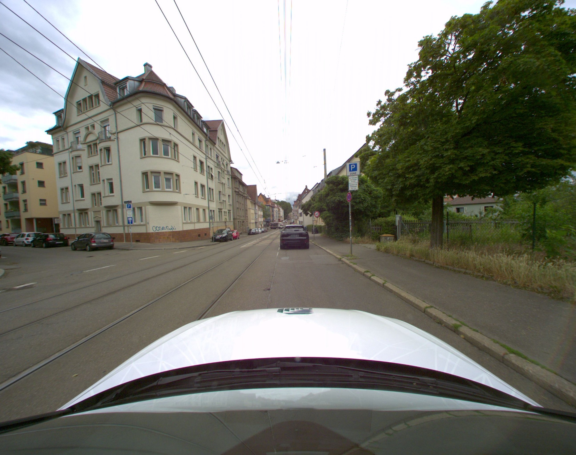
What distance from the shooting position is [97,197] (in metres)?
25.0

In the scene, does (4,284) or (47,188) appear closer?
(4,284)

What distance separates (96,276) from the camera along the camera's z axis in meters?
8.23

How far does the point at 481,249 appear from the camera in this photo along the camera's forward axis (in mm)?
6569

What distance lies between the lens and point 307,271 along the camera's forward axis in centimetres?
716

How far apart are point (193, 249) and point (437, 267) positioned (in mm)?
16104

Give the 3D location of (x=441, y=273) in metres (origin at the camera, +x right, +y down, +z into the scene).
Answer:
(4.08, 1.27, 5.89)

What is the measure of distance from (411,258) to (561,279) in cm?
424

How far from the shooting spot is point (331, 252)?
11.7m

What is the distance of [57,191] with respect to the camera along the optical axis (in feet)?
113

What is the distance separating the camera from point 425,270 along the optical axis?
6.30m

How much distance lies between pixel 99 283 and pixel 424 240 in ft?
37.7

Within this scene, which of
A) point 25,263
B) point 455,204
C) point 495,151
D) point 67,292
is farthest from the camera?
point 455,204

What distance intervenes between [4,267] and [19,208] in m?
36.7

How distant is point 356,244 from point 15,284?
51.3ft

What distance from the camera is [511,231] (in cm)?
935

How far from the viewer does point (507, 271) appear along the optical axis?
4.77 metres

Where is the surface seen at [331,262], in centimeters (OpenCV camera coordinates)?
(162, 149, 897)

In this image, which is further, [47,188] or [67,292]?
[47,188]

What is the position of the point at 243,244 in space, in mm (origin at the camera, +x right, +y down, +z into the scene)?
(-4497, 1683, 19917)

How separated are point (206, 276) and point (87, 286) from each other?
328 centimetres

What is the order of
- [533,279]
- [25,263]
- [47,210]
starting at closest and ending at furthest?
[533,279]
[25,263]
[47,210]
